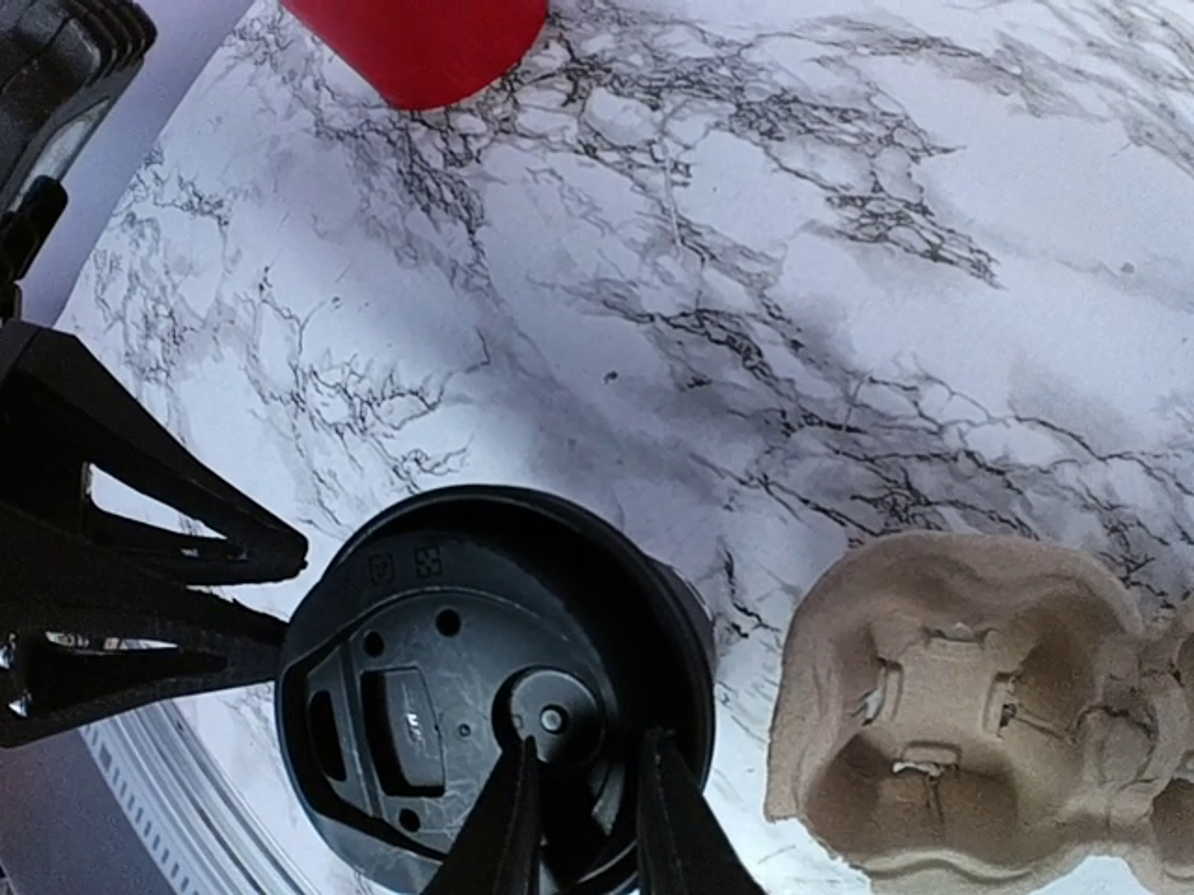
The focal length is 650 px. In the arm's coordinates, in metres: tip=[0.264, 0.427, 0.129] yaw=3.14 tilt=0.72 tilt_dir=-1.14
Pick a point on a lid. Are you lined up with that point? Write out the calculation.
Lid: pixel (465, 651)
Going straight down, the gripper lands at: (589, 768)
Offset right in the picture ≈ -0.020 m
Offset up in the picture ≈ 0.019 m
Picture right, in the arm's axes = (cos(yaw), sin(yaw)) = (cos(3.14), sin(3.14)) = (-1.000, 0.002)
Picture up, in the arm's axes = (-sin(yaw), cos(yaw)) = (-0.002, -1.000)
Move = offset right × picture right + offset up × picture up = -0.020 × (-1.000, 0.002) + 0.019 × (-0.002, -1.000) = (0.020, -0.019) m
Target = tip + move = (0.264, 0.427) + (0.020, -0.019) = (0.284, 0.408) m
Distance to move = √(0.020² + (-0.019)²) = 0.028 m
Lined up (within 0.02 m)? 0.028 ≥ 0.02, so no
